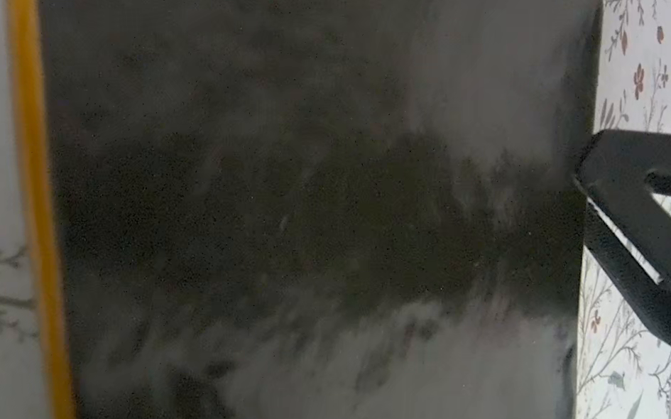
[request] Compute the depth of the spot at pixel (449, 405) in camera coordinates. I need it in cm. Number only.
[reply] 15.2
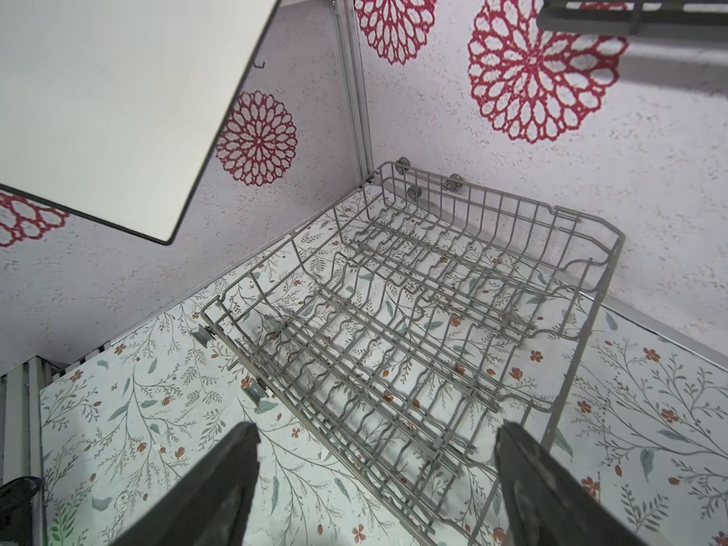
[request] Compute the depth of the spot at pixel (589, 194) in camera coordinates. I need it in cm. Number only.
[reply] 43.2
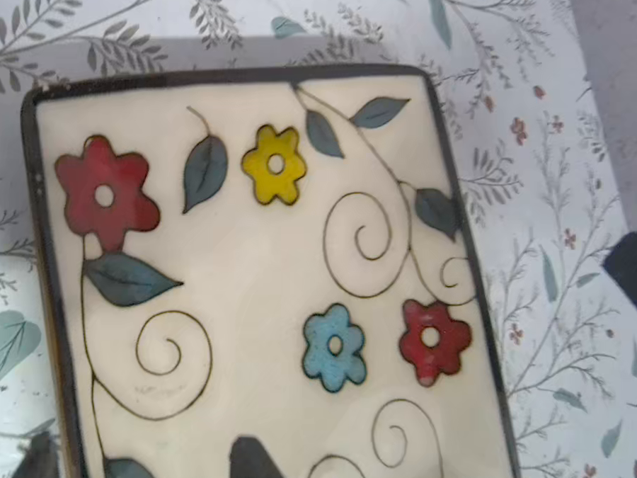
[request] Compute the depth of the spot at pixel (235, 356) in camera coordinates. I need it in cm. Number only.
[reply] 19.9
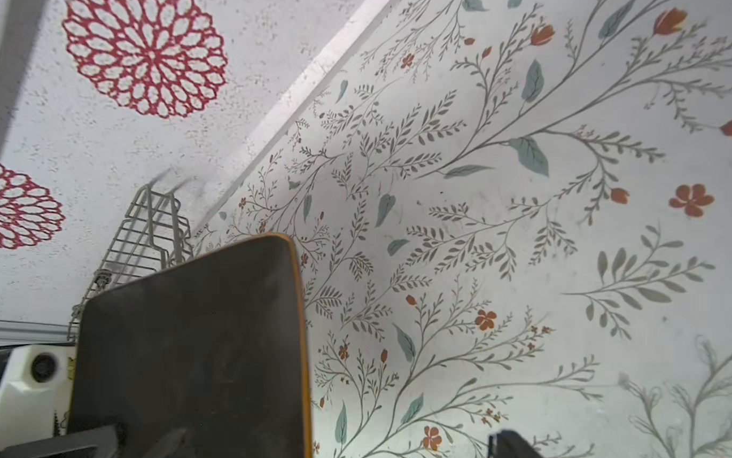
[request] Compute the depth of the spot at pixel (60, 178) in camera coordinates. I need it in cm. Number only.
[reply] 51.2
